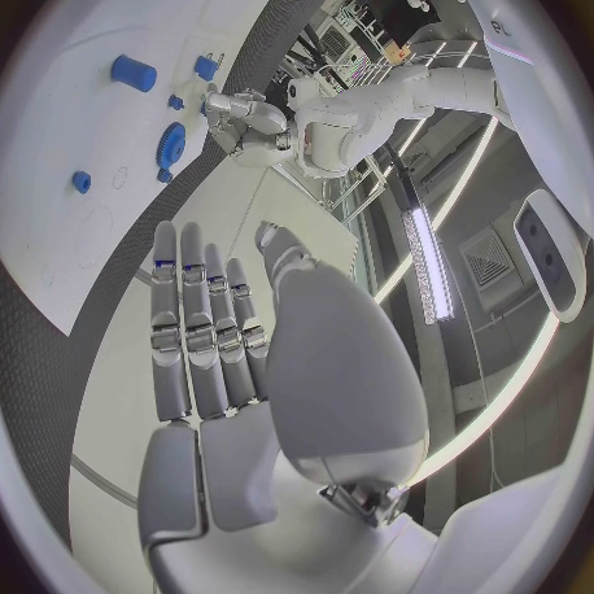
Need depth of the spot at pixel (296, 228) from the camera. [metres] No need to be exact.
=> The camera depth at the spot at pixel (296, 228) is 1.4 m.
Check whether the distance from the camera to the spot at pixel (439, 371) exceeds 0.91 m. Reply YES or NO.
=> YES
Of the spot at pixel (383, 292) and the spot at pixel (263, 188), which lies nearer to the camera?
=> Comparing how far the spot at pixel (383, 292) and the spot at pixel (263, 188) are from the camera, the nearer is the spot at pixel (263, 188).
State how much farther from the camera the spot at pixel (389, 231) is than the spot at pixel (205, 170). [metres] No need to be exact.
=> Measured from the camera, the spot at pixel (389, 231) sits behind the spot at pixel (205, 170) by 2.3 m.
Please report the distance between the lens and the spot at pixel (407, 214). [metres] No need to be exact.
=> The distance between the lens and the spot at pixel (407, 214) is 0.6 m.
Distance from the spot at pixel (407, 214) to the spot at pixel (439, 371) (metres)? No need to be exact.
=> The direct distance between the spot at pixel (439, 371) and the spot at pixel (407, 214) works out to 2.0 m.
